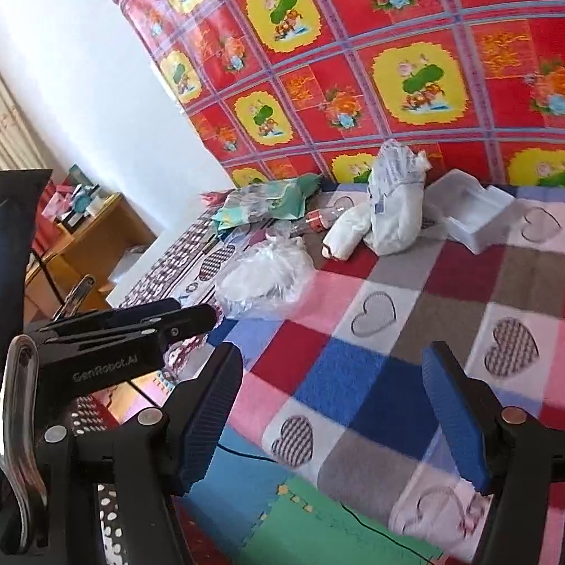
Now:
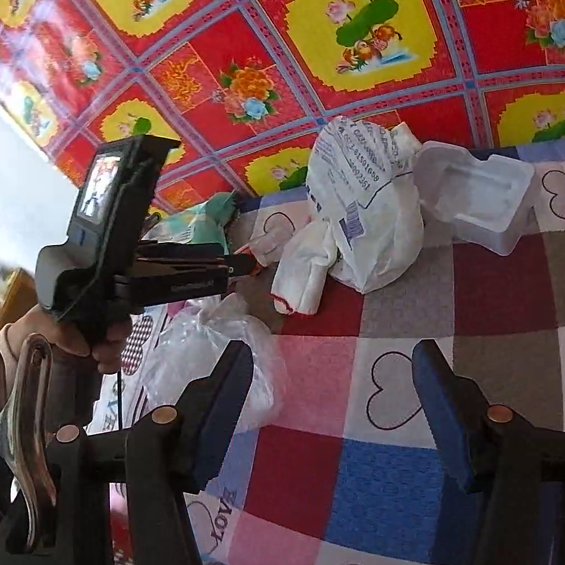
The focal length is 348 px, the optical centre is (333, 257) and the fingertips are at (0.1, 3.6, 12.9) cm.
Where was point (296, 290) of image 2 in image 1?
[337, 242]
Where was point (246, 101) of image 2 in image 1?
[340, 114]
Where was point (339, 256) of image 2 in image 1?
[371, 227]
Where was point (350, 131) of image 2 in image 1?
[392, 148]
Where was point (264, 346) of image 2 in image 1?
[306, 273]
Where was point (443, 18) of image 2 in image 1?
[472, 84]
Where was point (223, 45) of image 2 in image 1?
[331, 74]
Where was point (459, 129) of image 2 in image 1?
[481, 165]
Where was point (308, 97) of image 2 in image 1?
[381, 121]
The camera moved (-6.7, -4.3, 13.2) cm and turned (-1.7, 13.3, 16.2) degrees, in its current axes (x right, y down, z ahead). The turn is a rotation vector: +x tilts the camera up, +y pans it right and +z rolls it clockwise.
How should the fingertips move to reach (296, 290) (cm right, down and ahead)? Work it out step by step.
In image 1: (337, 242)
Lens distortion: small
With the camera's turn undone = (337, 242) rotated by (1.7, -13.3, -16.2) degrees = (250, 242)
Parallax in y = 242 − 290 = -48 px
Pixels from centre = 242 − 257 = -15 px
Depth = (focal length × move down − pixels from centre × move ahead) ÷ parallax = (348 × (-4.3) − (-15) × 13.2) ÷ (-48) = (-1496.4 − (-198)) ÷ (-48) = -1298.4 ÷ (-48) = 27.1 cm
Right of the camera = (x − centre x) × depth ÷ focal length = (296 − 333) × 27.1 ÷ 348 = -2.9 cm
Down from the camera = (y − centre y) × depth ÷ focal length = (290 − 257) × 27.1 ÷ 348 = 2.6 cm
From the fingertips = (right, down, depth) − fingertips = (-2.9, 2.6, 27.1) − (0.1, 3.6, 12.9) = (-3.0, -1.0, 14.2) cm
Is that point where the fingertips would close? no
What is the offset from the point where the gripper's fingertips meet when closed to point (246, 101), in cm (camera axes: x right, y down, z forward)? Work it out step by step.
In image 1: (340, 114)
Lens distortion: too large to triangulate
Depth ≈ 30.1 cm
Right of the camera ≈ -8.3 cm
Down from the camera ≈ -14.9 cm
From the fingertips = (right, down, depth) − fingertips = (-8.3, -14.9, 30.1) − (0.1, 3.6, 12.9) = (-8.4, -18.5, 17.2) cm
Is that point where the fingertips would close? no
